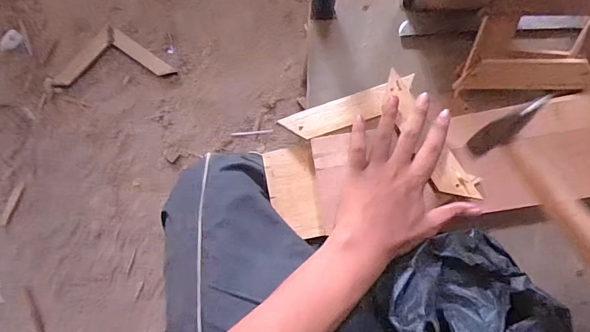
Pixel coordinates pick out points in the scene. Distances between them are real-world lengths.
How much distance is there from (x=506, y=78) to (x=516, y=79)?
1.3cm

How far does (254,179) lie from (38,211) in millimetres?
700

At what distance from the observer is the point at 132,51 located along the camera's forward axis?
89.5 centimetres

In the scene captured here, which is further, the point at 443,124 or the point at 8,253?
the point at 8,253

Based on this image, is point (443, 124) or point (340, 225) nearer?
point (340, 225)

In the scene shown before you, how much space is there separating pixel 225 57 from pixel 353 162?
59.3 centimetres

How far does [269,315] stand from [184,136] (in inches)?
25.55

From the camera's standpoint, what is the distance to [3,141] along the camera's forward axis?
86.3 cm

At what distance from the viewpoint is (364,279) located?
0.356 metres

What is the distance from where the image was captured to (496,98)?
19.32 inches

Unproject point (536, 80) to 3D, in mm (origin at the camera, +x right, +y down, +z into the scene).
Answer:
(284, -101, 458)

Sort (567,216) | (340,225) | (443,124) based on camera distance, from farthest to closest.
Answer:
(443,124) → (340,225) → (567,216)

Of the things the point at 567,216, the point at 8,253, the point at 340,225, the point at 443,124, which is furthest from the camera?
the point at 8,253

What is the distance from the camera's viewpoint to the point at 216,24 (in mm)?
905

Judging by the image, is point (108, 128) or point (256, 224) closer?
point (256, 224)

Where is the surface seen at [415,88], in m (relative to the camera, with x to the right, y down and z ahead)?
(0.159, -0.102, 0.512)

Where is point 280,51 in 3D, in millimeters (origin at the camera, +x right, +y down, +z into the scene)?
(-34, -270, 915)

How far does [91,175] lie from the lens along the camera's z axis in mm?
888

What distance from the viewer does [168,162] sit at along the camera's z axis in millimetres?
888

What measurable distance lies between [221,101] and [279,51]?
18.2 cm

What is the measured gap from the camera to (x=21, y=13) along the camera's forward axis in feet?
2.870

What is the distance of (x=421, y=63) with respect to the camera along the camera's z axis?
0.510 meters

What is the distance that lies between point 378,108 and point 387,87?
1.00 inches
